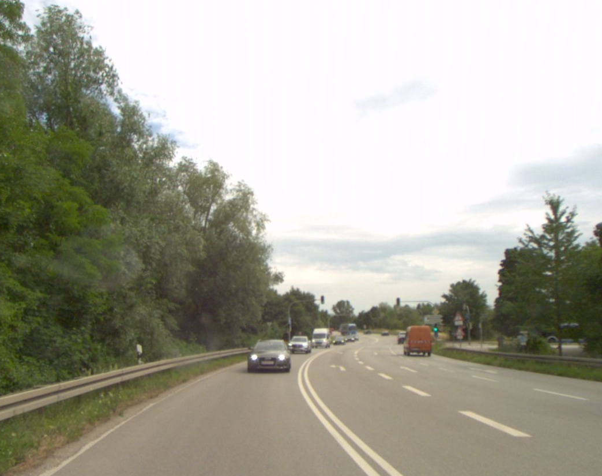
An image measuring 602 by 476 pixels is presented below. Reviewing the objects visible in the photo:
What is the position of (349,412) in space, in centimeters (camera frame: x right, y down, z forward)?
(103, 379, 1121)

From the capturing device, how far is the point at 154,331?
77.3 ft

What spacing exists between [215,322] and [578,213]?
2369 cm

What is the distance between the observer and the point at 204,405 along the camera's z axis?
40.0ft

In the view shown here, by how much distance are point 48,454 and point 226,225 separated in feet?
107

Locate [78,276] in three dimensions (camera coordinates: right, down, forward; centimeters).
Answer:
(-557, 90, 1254)

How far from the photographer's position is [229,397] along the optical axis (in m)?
13.8

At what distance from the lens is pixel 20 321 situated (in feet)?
35.7

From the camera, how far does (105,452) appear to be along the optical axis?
700cm

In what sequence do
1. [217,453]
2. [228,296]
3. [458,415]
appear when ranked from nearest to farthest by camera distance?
1. [217,453]
2. [458,415]
3. [228,296]

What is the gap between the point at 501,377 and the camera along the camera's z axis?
23.1 metres

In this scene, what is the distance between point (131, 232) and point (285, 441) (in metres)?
11.2

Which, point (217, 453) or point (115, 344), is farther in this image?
point (115, 344)

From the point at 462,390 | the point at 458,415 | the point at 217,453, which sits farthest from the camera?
the point at 462,390

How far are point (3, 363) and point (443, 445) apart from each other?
25.8ft

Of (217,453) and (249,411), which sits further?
(249,411)

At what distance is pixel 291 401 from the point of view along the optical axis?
1281cm

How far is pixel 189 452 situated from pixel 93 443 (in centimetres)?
177

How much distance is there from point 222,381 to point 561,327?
21.4 meters

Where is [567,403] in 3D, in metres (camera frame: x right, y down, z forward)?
(6.65, 4.22, 13.61)

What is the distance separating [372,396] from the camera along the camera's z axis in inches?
572

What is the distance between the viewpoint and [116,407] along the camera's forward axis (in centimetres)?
977

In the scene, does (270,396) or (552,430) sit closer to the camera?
(552,430)
